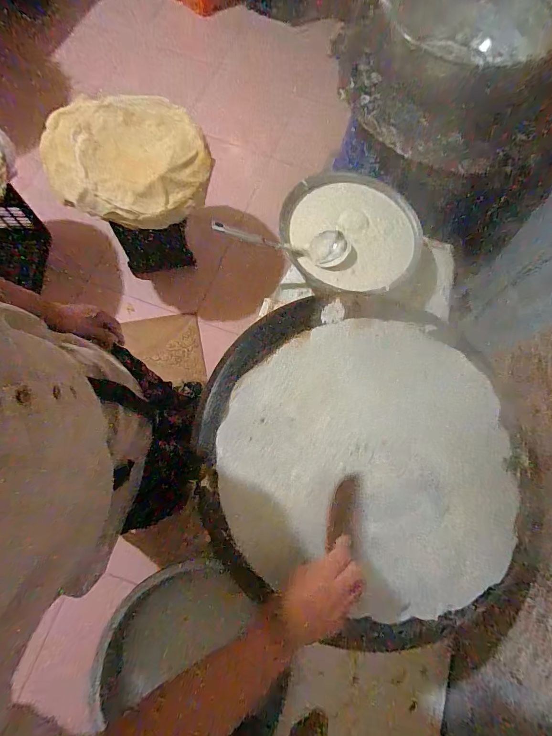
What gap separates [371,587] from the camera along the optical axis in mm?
474

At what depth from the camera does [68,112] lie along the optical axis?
39.66 inches

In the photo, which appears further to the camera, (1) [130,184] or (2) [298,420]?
(1) [130,184]

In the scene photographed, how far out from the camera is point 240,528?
49.7 centimetres

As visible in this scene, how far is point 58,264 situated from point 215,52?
987mm

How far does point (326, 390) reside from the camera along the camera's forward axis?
1.867 feet

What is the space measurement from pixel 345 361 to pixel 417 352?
123 mm

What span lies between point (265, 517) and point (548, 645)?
455 millimetres

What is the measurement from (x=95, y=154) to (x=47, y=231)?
19.88 inches

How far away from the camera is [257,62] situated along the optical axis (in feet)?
4.08

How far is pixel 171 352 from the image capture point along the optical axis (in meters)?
1.35

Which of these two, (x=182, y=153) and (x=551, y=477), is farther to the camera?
(x=182, y=153)

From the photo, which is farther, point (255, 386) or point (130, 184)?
point (130, 184)

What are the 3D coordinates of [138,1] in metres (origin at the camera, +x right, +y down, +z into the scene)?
(-0.547, -1.456, 1.390)

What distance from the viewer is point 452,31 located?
0.65 metres

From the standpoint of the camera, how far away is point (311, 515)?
1.647 feet

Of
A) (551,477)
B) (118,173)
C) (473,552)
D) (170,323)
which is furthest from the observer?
(170,323)

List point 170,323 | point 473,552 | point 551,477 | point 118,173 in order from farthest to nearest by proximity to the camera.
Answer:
point 170,323
point 118,173
point 551,477
point 473,552

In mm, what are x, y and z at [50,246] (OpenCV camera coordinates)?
(-863, -466, 1343)

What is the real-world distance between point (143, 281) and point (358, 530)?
1.25 m

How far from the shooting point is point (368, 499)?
51.1cm

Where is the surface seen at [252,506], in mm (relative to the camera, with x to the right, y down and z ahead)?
(-34, 202, 511)

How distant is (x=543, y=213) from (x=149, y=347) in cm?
124.1
